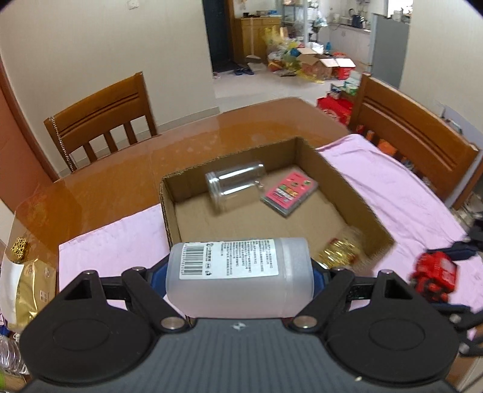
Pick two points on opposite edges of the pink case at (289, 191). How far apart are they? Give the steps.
Physical size ≈ 5.2 cm
Edges: (279, 181), (301, 203)
Size in the image = √((301 - 279)² + (203 - 181)²) = 31 px
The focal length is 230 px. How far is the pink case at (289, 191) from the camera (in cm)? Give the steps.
Depth = focal length · physical size / size in the image = 230 · 5.2 / 31 = 38.6 cm
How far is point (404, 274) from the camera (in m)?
0.264
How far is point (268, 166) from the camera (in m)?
0.399
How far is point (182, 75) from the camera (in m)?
1.731
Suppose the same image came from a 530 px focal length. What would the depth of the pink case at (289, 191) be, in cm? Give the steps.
Depth = focal length · physical size / size in the image = 530 · 5.2 / 31 = 88.9 cm
